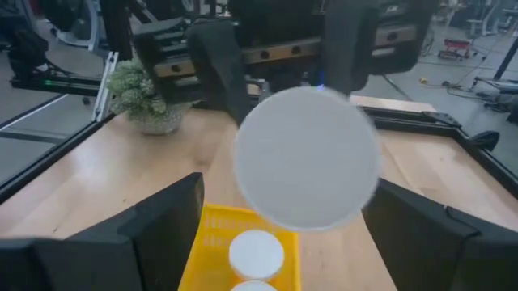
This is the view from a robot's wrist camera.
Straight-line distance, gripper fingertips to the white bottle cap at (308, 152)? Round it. The white bottle cap at (308, 152) is 4 cm away.
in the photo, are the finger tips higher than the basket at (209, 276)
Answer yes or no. Yes.
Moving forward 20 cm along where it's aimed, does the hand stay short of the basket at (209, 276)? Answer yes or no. No
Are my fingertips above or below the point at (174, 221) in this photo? The fingertips appear above the point at (174, 221) in the photo.
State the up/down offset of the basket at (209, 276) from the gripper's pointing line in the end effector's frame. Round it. You need 16 cm down.
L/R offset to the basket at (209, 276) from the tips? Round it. For the basket at (209, 276): 6 cm to the left.
